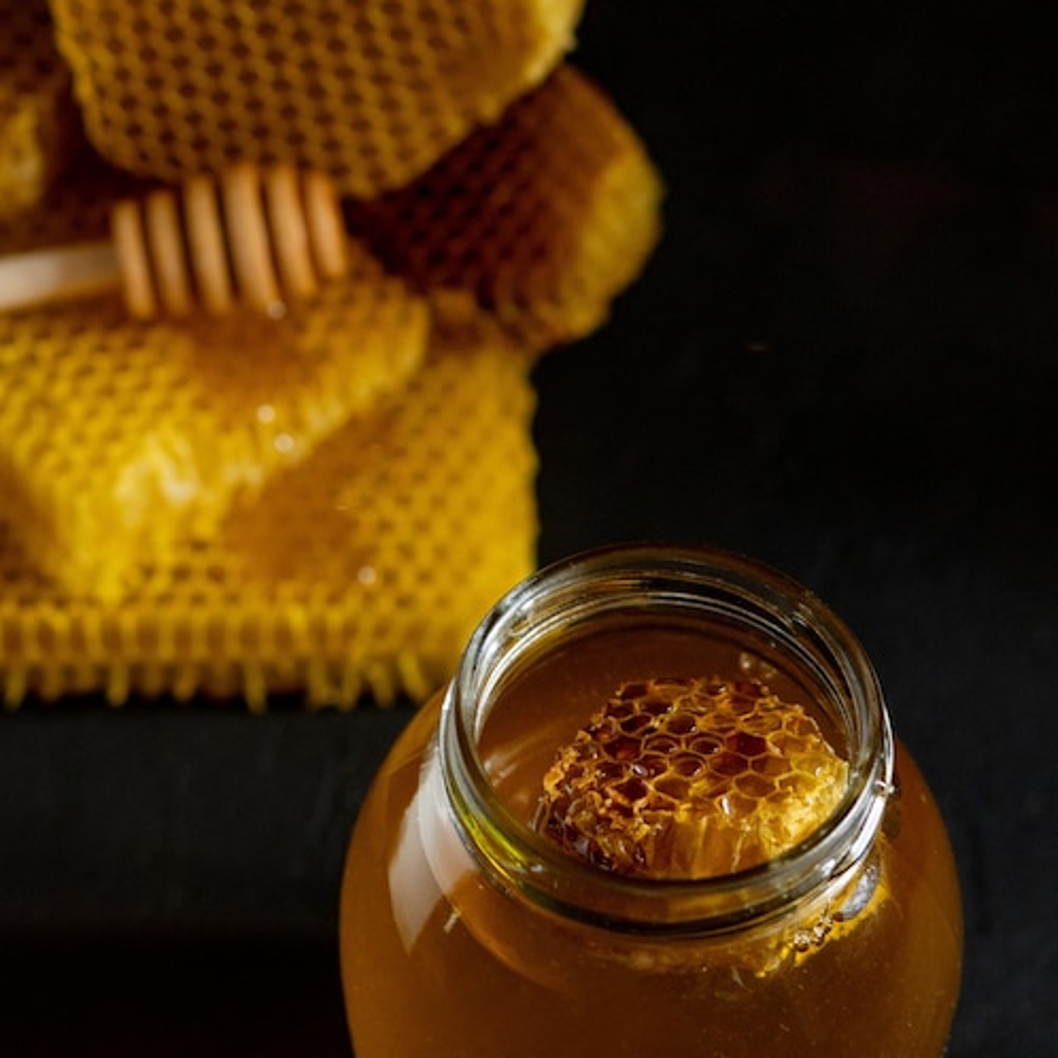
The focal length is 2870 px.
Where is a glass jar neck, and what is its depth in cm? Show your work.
Pixel: (668, 606)
Edges: (442, 725), (889, 729)
Span in pixels = sqrt((889 - 442)**2 + (729 - 725)**2) = 447 px
True span ~ 6.8 cm
Distance = focal length * true span / span in pixels = 2870 * 6.8 / 447 = 43.7 cm
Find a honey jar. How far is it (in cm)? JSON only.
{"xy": [653, 923], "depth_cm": 40.5}
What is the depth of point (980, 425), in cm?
62.7
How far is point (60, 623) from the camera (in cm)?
58.9
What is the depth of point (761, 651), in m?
0.46
